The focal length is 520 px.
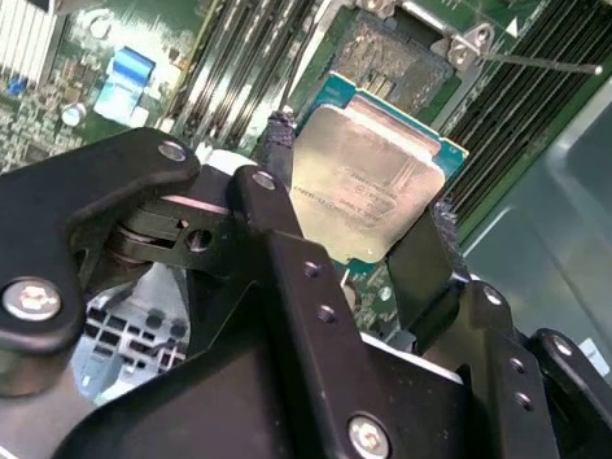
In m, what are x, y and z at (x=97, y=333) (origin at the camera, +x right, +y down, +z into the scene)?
(-0.126, 0.064, 0.314)

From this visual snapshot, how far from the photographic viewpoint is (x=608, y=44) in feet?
0.735

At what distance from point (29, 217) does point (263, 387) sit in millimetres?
40

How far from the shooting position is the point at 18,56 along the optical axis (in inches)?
9.01

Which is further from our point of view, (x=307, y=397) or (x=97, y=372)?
(x=97, y=372)

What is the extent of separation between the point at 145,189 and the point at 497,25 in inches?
7.49

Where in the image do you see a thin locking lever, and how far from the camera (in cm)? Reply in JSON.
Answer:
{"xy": [547, 65], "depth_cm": 23.0}

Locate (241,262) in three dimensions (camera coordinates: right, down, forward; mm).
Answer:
(-12, 6, 95)

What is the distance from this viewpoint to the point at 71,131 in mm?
256

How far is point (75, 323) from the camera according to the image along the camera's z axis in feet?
0.204

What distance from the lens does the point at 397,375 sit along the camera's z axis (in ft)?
0.279

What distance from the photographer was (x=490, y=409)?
0.080m

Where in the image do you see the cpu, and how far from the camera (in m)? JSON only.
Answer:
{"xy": [364, 184], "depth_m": 0.143}

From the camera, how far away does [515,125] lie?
245 millimetres

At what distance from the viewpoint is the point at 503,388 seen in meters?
0.085

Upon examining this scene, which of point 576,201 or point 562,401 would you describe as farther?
point 576,201

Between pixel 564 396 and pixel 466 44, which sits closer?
pixel 564 396

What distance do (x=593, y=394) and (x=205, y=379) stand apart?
7.8 cm
